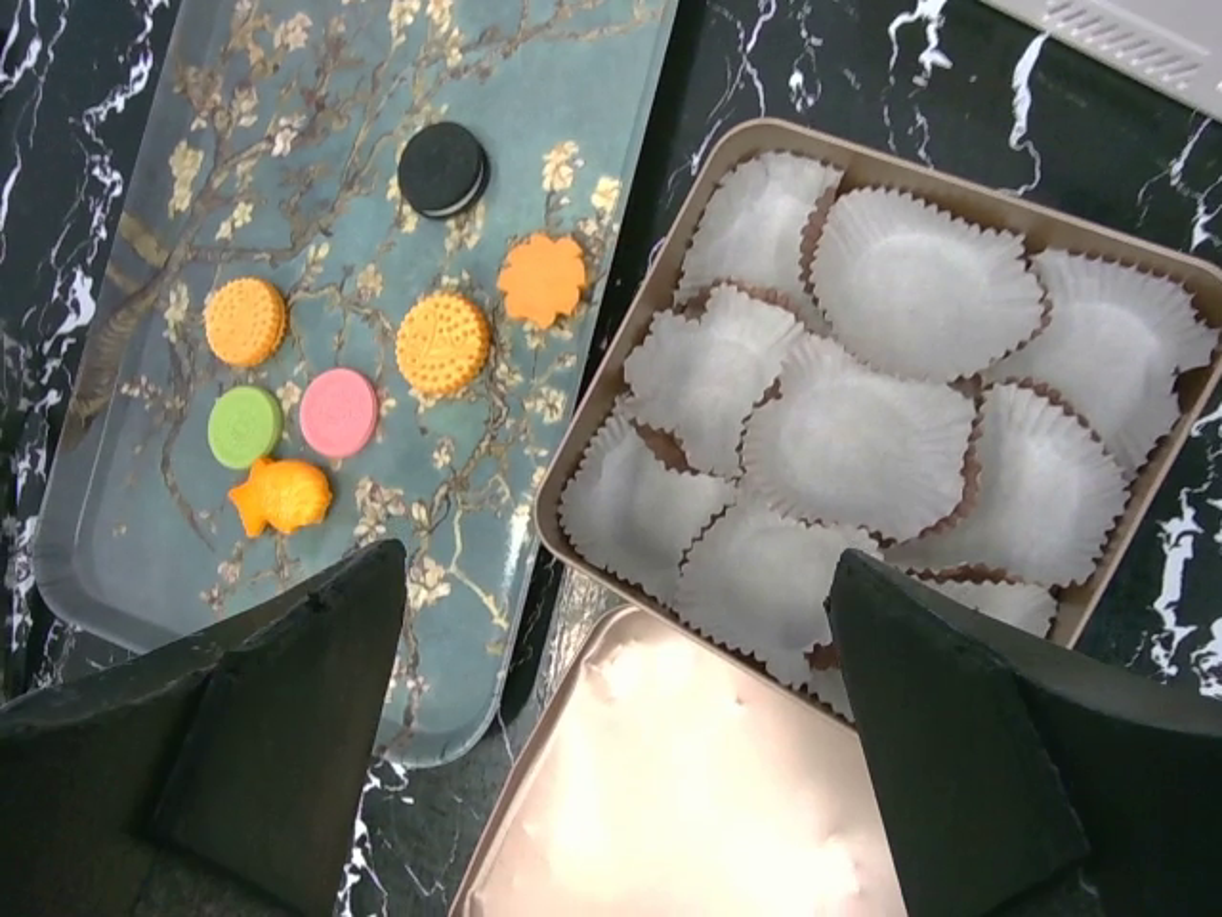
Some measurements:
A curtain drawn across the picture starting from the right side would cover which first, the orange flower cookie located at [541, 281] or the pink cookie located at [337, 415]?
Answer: The orange flower cookie
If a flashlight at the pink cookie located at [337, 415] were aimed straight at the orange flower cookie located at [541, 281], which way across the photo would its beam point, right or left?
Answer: Right
